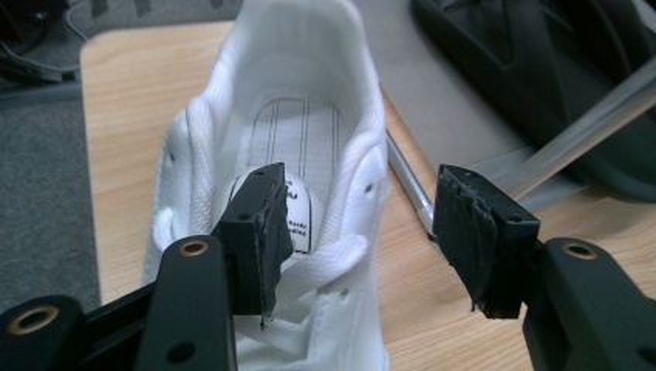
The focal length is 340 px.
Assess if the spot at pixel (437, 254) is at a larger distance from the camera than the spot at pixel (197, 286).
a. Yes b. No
a
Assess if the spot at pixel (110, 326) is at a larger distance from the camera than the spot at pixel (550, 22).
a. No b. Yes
a
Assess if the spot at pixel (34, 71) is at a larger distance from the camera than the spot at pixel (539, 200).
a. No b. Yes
b
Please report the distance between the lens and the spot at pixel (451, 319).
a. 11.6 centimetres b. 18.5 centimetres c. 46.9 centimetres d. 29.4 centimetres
b
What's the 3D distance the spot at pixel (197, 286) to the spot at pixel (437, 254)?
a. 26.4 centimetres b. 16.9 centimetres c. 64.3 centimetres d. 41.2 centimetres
b
